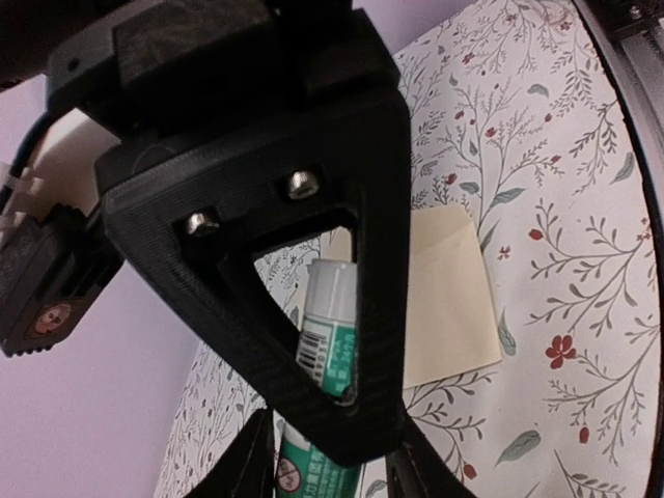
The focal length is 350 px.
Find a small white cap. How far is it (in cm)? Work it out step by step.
Location: (333, 279)
Edges: (329, 319), (337, 261)
Apparent size = √((337 - 329)² + (319 - 261)²) = 59 px
True size ≈ 1.4 cm
Distance from the camera = focal length · true size / apparent size = 350 · 1.4 / 59 = 8.3 cm
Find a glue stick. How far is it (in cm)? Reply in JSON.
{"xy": [307, 474], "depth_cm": 7.6}
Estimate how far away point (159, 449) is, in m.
0.579
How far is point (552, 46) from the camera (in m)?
0.251
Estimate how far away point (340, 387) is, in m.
0.077
